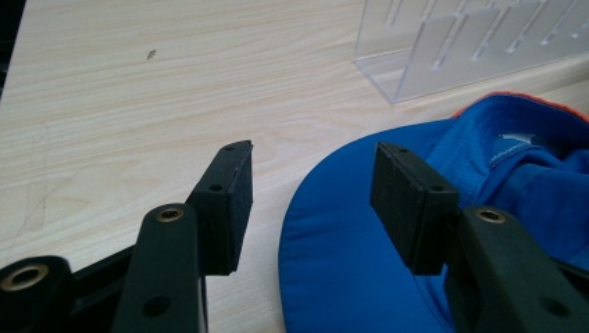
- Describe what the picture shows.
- A black two-fingered gripper is open above a blue fabric cap with a bit of red-orange edging, on a light wood-grain table with a clear slotted plastic object behind it.
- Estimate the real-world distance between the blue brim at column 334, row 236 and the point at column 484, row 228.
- 3.9 in
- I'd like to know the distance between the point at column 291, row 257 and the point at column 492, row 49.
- 8.9 in
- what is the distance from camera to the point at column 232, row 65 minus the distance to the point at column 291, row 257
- 4.4 in
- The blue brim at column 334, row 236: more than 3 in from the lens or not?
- yes
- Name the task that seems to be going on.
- Picking up a blue cap
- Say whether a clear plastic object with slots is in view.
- Yes, at the top right.
